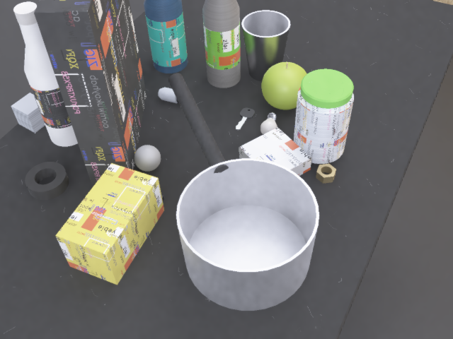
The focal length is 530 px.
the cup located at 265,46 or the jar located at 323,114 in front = the jar
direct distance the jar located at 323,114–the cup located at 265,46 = 8 in
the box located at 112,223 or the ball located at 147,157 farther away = the ball
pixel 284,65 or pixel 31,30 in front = pixel 31,30
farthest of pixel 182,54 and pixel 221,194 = pixel 182,54
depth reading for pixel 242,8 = 44 in
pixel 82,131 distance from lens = 28 in
